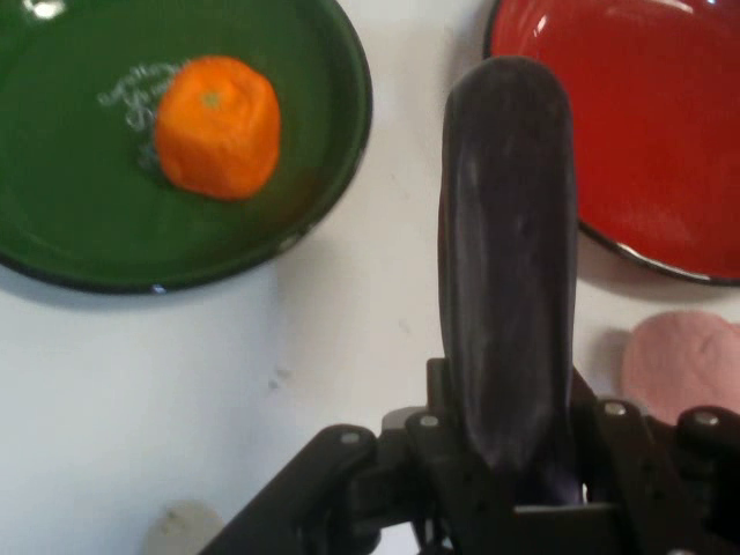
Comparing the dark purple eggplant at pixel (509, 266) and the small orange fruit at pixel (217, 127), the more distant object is the small orange fruit.
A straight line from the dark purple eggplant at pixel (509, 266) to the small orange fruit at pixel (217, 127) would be 21.6 centimeters long.
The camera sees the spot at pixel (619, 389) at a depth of 34.9 centimeters.
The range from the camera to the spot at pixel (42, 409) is 31.2 centimeters.
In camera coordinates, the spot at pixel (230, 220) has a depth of 35.7 centimeters.
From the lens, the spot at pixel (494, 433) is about 14.5 centimeters away.
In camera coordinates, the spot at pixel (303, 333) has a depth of 34.1 centimeters.
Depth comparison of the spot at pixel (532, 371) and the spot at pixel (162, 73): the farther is the spot at pixel (162, 73).
